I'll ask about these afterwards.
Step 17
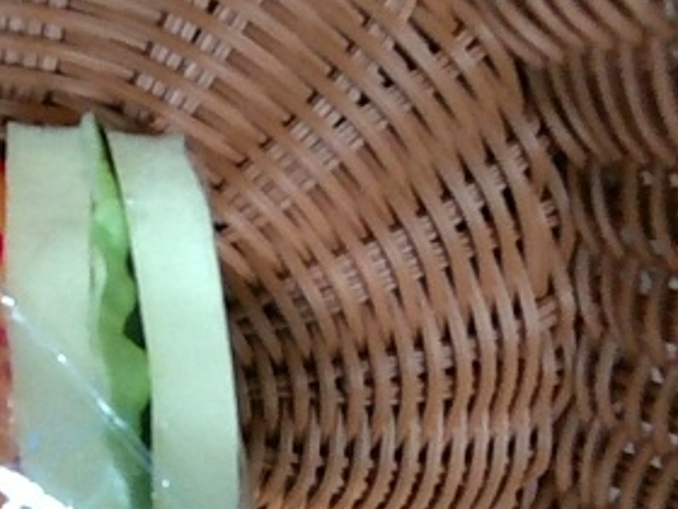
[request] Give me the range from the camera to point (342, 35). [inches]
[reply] 6.0 inches
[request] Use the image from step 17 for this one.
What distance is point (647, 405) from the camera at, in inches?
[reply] 6.9 inches
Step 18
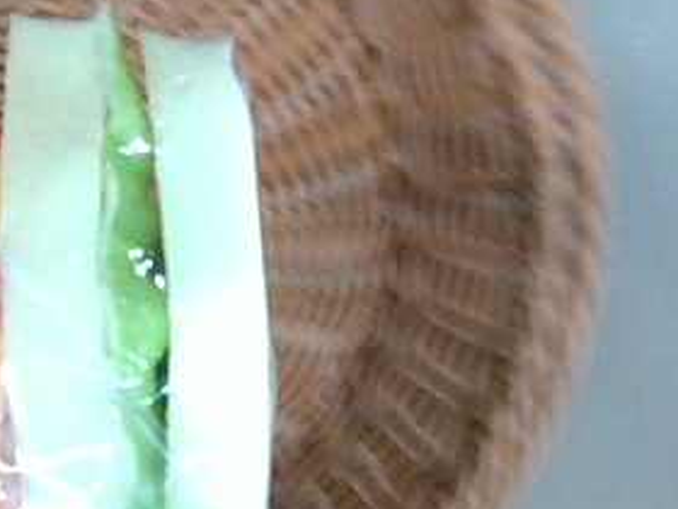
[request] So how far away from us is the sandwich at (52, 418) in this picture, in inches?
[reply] 3.9 inches
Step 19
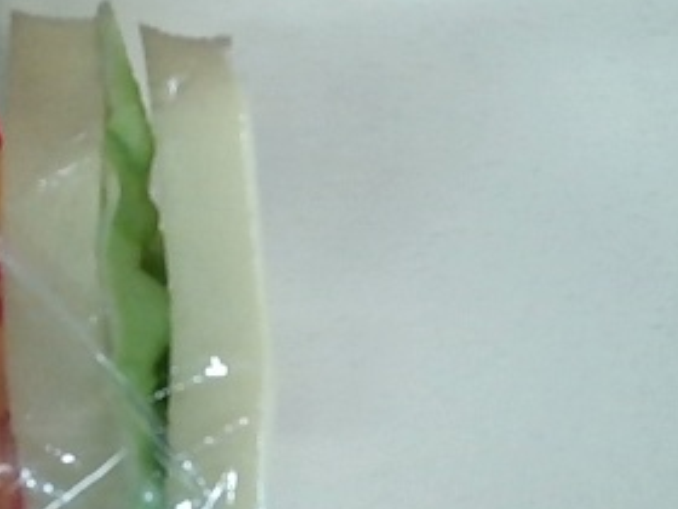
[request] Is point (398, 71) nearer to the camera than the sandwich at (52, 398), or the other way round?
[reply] the sandwich at (52, 398)
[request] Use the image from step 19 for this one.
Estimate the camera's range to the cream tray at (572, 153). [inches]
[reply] 8.9 inches
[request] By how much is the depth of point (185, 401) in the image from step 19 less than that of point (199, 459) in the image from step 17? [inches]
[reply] 0.9 inches
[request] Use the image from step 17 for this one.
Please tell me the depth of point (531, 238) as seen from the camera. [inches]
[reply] 6.7 inches
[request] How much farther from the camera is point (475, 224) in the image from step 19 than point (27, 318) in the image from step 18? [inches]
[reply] 5.0 inches
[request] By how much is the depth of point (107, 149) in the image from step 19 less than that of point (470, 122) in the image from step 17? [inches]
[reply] 1.9 inches
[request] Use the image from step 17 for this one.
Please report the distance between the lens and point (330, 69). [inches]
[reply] 6.1 inches
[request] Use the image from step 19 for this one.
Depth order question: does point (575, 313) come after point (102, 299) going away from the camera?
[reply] yep
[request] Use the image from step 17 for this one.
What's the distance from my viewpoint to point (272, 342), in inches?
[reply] 6.8 inches
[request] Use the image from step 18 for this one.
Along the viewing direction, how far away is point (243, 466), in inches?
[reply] 4.1 inches
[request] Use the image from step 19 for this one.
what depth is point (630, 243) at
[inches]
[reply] 9.3 inches
